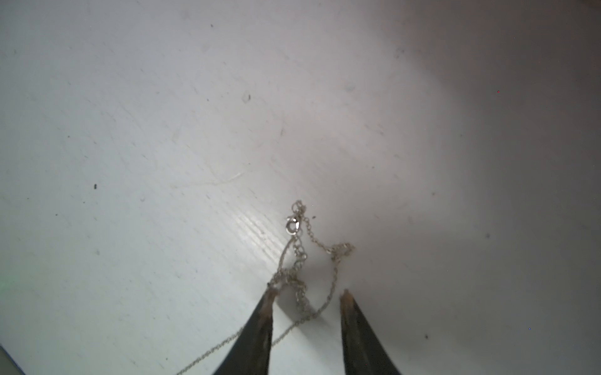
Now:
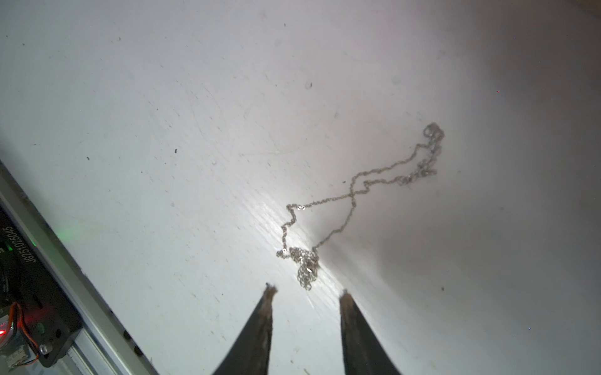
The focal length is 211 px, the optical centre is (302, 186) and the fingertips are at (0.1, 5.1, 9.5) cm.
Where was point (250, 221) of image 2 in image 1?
[192, 267]
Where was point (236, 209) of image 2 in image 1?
[174, 254]
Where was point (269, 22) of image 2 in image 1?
[192, 24]
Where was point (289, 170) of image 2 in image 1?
[232, 203]
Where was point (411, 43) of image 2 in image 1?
[362, 41]
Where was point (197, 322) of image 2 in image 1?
out of view
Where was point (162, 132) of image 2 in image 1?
[77, 165]
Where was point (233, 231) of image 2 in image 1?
[172, 281]
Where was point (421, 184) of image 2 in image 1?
[390, 211]
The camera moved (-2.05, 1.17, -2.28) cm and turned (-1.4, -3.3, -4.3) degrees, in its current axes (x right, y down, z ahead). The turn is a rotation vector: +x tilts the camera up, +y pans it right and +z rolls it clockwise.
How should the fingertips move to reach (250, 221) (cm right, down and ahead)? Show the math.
Same point in image 1: (192, 267)
Lens distortion: small
Corrected for the turn = (192, 267) rotated by (1.4, 3.3, 4.3) degrees = (203, 251)
Shift in x = 203 - 250 = -47 px
Pixels from centre = 203 - 302 = -99 px
Depth = (focal length * move right - pixels from centre * move ahead) / shift = (211 * (-2.05) - (-99) * (-2.28)) / (-47) = (-432.55 - 225.72) / (-47) = -658.27 / (-47) = 14.0 cm
Right of the camera = (x - centre x) * depth / focal length = (250 - 302) * 14.0 / 211 = -3.5 cm
Down from the camera = (y - centre y) * depth / focal length = (221 - 186) * 14.0 / 211 = 2.3 cm
From the fingertips = (right, down, depth) - fingertips = (-3.5, 2.3, 14.0) - (0.1, 5.1, 9.5) = (-3.6, -2.8, 4.5) cm
Would closing now pinch that exact spot? no
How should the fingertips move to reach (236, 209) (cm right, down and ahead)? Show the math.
Same point in image 1: (174, 254)
Lens distortion: small
Corrected for the turn = (174, 254) rotated by (1.4, 3.3, 4.3) degrees = (187, 237)
Shift in x = 187 - 236 = -49 px
Pixels from centre = 187 - 302 = -115 px
Depth = (focal length * move right - pixels from centre * move ahead) / shift = (211 * (-2.05) - (-115) * (-2.28)) / (-49) = (-432.55 - 262.2) / (-49) = -694.75 / (-49) = 14.2 cm
Right of the camera = (x - centre x) * depth / focal length = (236 - 302) * 14.2 / 211 = -4.4 cm
Down from the camera = (y - centre y) * depth / focal length = (209 - 186) * 14.2 / 211 = 1.5 cm
From the fingertips = (right, down, depth) - fingertips = (-4.4, 1.5, 14.2) - (0.1, 5.1, 9.5) = (-4.5, -3.6, 4.7) cm
Would closing now pinch that exact spot? no
